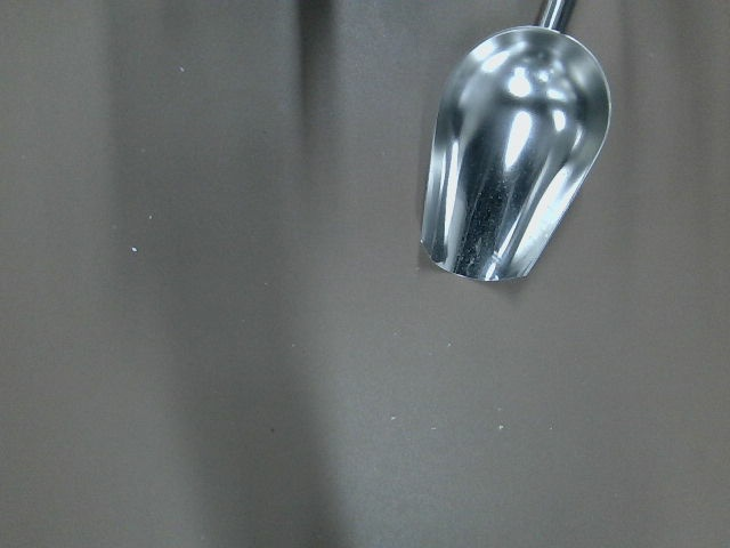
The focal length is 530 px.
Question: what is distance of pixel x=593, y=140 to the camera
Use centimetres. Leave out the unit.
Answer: 30.2

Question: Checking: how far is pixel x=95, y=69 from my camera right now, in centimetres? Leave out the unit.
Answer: 33.3

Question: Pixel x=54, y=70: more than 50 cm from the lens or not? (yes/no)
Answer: no

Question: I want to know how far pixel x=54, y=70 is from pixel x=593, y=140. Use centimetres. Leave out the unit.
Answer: 33.4

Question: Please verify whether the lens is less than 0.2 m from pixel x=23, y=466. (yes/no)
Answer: no

